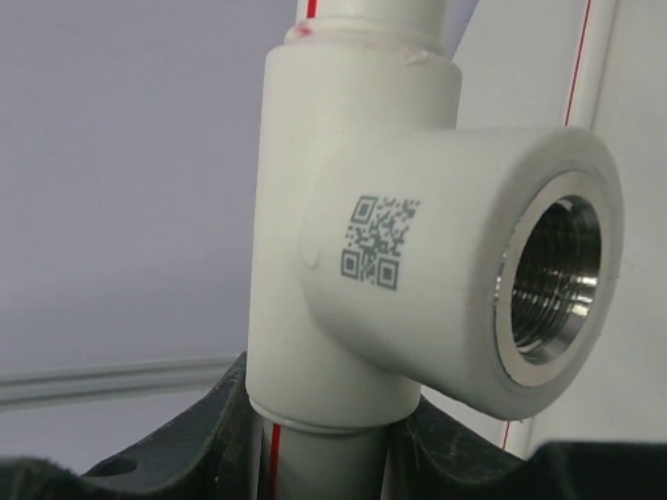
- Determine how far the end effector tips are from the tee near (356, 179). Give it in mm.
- It's 77 mm.
